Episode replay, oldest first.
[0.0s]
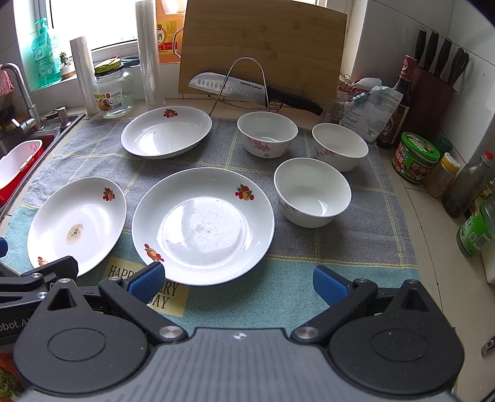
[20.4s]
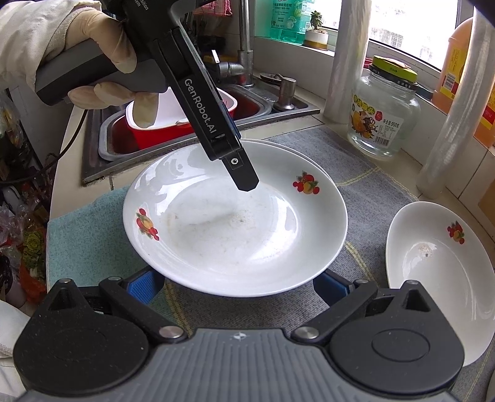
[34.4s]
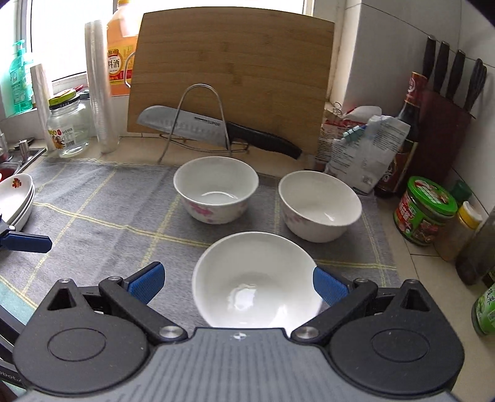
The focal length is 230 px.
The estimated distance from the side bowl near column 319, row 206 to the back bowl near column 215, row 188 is 16 cm.
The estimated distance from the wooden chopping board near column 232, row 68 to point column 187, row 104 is 10 cm.
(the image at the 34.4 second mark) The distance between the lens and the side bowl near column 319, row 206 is 33 cm.
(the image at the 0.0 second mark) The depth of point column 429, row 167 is 36 cm.
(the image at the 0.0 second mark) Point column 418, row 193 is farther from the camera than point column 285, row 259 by 10 cm.
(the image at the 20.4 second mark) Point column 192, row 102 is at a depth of 12 cm.
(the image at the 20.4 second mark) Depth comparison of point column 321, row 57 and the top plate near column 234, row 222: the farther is point column 321, row 57.
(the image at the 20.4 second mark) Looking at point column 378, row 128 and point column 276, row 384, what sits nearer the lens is point column 276, row 384.
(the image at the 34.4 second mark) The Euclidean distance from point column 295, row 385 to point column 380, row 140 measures 39 cm.
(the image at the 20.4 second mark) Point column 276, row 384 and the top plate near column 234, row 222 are 14 cm apart.
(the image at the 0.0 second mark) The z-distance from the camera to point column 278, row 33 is 38 cm.
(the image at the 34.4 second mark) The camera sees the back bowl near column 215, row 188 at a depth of 34 cm.
